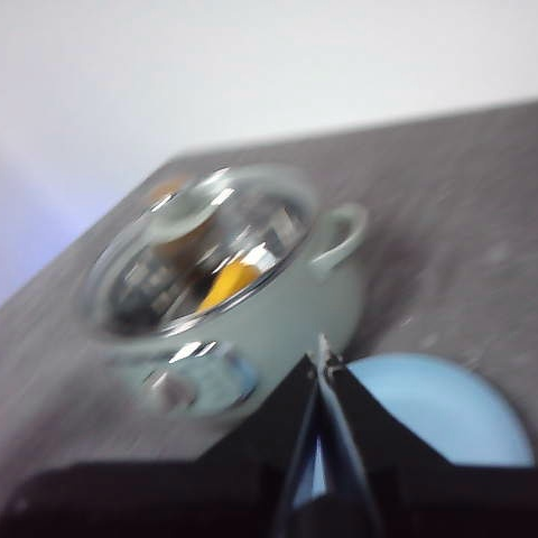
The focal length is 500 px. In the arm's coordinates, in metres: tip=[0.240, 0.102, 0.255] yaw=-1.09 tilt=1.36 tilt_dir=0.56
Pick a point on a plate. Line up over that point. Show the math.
Plate: at (436, 408)
Where the gripper would land: below the image
Offset right in the image ≈ 0.019 m
Offset up in the image ≈ 0.166 m
Image right, in the arm's axes = (cos(yaw), sin(yaw)) = (cos(-1.09), sin(-1.09)) = (0.462, -0.887)
Image up, in the arm's axes = (-sin(yaw), cos(yaw)) = (0.887, 0.462)
Move = offset right * image right + offset up * image up = 0.019 * (0.462, -0.887) + 0.166 * (0.887, 0.462) = (0.156, 0.060) m
Target = tip + move = (0.240, 0.102) + (0.156, 0.060) = (0.396, 0.162) m
Distance to move = sqrt(0.156^2 + 0.060^2) = 0.167 m
Lined up already (within 0.02 m)? 0.167 >= 0.02, so no
